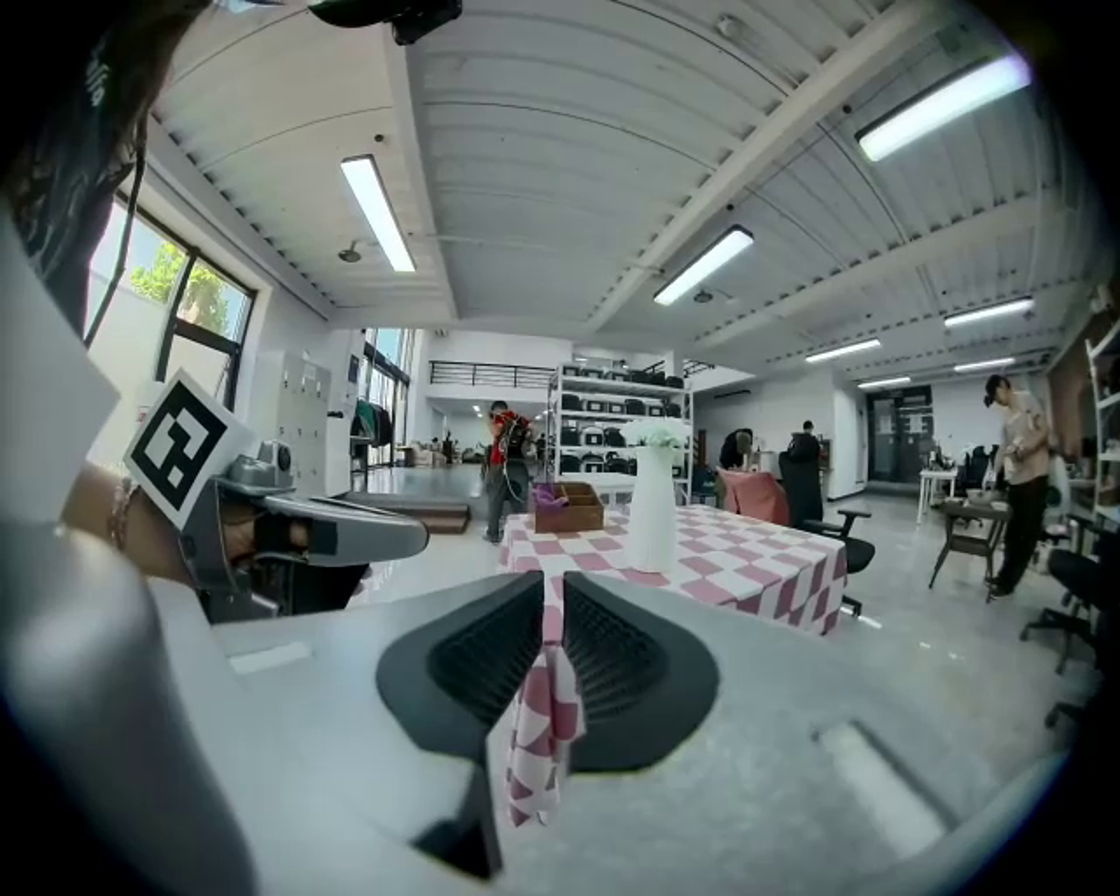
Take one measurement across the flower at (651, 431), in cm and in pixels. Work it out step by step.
Physical span ~ 12.7 cm
Opposite edges: (622, 429), (690, 434)
Span in the image = sqrt((690 - 622)**2 + (434 - 429)**2) = 68 px
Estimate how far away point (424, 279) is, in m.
2.568
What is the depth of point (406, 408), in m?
4.664
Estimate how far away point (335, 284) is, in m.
2.373
